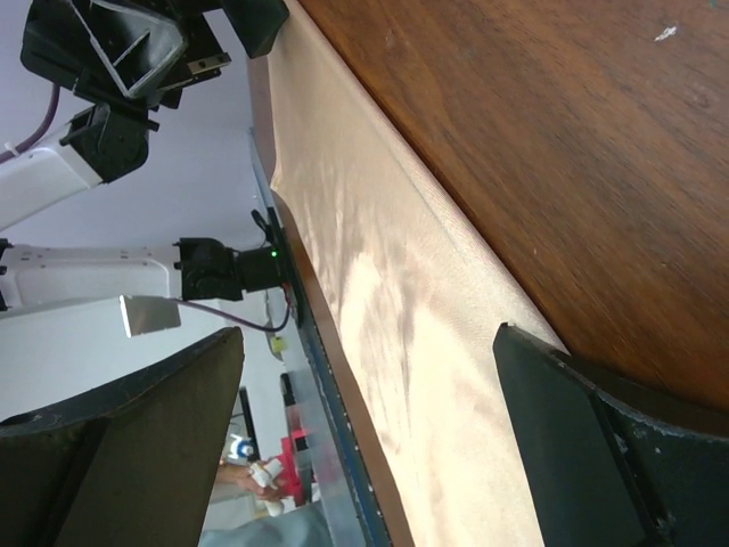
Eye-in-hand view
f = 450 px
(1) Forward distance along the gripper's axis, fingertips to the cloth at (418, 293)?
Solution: About 2.1 inches.
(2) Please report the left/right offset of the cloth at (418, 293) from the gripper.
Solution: Around 0.9 inches right.
